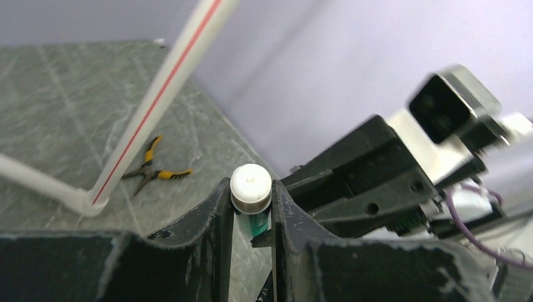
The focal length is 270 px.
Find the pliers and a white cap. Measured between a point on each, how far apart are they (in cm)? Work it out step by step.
Pliers: pixel (145, 171), depth ≈ 55.6 cm
White cap: pixel (250, 182), depth ≈ 11.9 cm
Gap in the image plane ≈ 24.2 cm
Depth gap = 55.6 - 11.9 = 43.7 cm
Straight-line distance = √(gap in the image plane² + depth gap²) = √(24.2² + 43.7²) = 50.0 cm
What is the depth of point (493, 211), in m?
0.439
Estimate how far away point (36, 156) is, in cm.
44.9
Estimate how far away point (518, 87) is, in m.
0.596
